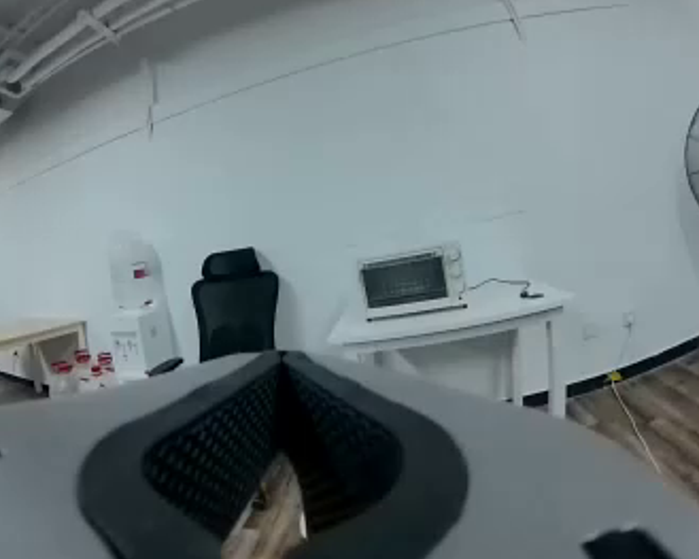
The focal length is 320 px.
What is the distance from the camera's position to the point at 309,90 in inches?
64.29

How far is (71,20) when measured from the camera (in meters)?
1.571

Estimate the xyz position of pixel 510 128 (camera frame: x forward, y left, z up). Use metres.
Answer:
(1.542, -0.897, 0.756)

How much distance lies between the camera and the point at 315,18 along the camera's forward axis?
156.2 centimetres

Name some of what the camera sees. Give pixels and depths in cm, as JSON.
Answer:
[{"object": "toaster oven", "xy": [413, 283], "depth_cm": 128.1}]

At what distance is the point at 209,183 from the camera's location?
1.786 metres

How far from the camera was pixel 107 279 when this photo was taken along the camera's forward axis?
6.539ft

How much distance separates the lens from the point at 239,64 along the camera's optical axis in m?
1.659

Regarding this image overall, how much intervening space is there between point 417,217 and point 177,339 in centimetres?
168.6

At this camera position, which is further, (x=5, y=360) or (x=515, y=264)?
(x=5, y=360)

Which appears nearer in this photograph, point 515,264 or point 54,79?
point 515,264

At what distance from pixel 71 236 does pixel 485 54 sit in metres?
3.262

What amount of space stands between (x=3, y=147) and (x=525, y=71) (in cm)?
485.6

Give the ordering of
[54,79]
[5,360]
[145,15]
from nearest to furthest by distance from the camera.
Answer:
[145,15] < [54,79] < [5,360]

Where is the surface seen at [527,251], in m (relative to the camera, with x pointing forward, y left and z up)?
(1.636, -0.939, 0.111)

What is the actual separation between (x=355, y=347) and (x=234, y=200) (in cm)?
115.1

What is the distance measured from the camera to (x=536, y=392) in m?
1.733

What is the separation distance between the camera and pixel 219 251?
1.839 meters
